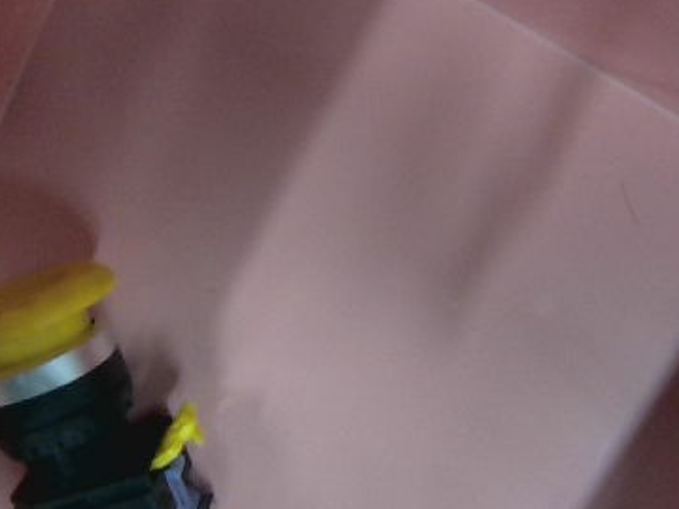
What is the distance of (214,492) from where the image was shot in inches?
8.17

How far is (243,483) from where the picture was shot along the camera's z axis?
0.207 metres

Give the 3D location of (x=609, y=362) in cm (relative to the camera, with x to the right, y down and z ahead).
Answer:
(6.3, 2.5, 20.0)

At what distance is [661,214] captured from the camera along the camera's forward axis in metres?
0.193

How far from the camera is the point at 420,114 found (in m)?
0.189

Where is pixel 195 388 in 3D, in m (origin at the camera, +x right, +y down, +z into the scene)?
(-0.033, 0.031, 0.202)

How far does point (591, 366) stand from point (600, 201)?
3.9cm

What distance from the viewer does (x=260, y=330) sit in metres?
0.199

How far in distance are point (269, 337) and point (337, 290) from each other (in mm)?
19

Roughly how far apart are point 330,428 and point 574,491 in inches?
2.40

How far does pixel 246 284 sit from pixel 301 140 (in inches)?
1.35

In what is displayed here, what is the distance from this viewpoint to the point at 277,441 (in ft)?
0.672

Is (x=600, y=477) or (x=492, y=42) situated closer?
(x=492, y=42)

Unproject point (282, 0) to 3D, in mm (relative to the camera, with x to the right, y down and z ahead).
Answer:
(-12, -52, 185)

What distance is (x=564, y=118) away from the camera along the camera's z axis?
0.620 feet

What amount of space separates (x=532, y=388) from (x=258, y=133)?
0.085 m

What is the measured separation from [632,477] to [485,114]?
0.094 metres

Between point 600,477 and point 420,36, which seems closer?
point 420,36

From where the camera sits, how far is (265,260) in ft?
0.643

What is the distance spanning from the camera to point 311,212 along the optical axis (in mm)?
194
